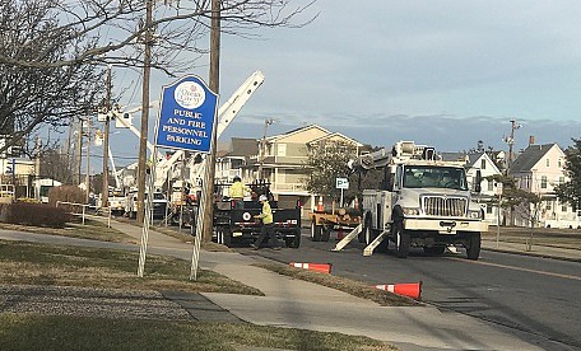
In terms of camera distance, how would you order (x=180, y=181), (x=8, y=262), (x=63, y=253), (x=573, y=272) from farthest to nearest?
(x=180, y=181) > (x=573, y=272) > (x=63, y=253) > (x=8, y=262)

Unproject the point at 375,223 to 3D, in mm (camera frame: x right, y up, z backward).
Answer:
(2595, -1464, -33435)

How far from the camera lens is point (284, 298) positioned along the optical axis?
1652cm

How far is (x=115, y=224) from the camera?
2088 inches

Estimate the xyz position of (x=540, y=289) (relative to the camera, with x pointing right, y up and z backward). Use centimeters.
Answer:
(491, -224, -2127)

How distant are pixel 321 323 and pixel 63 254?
1018 cm

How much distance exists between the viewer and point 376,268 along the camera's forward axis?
85.6ft

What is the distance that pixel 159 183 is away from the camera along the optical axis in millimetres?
64707

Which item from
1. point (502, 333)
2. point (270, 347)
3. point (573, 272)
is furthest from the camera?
point (573, 272)

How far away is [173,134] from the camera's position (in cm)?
1737

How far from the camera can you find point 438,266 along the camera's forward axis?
2752 cm

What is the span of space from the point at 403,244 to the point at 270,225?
5.09 m

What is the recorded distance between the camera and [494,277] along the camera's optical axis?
24.0 m

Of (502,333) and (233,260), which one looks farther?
(233,260)

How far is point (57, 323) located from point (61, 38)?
9.54ft

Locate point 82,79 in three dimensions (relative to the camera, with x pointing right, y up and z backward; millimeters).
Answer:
(-3980, 1841, -21117)

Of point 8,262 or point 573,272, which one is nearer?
point 8,262

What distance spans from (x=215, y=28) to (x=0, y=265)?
8.34 m

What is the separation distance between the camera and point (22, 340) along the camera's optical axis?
980 cm

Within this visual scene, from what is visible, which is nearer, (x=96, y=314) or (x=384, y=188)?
(x=96, y=314)

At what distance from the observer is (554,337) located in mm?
14283

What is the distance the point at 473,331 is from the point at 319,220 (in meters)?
26.5

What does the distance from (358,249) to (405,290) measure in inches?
676
